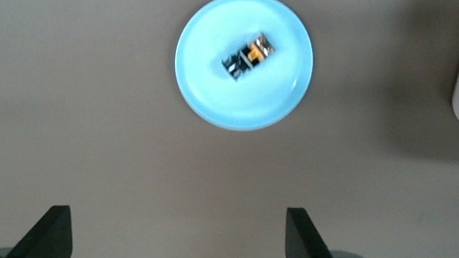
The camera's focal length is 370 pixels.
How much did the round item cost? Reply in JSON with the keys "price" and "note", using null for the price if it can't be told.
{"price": null, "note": "The price can't be told from the photo."}
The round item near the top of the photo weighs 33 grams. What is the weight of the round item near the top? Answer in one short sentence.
It weighs 33 grams.
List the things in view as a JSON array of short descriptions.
["light blue plate", "small black and orange object", "white object at the right edge, partly in view", "dark gripper fingers", "grey surface"]
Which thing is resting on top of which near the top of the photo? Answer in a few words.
A small black and orange object on a light blue plate.
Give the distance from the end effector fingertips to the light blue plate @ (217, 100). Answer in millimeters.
363
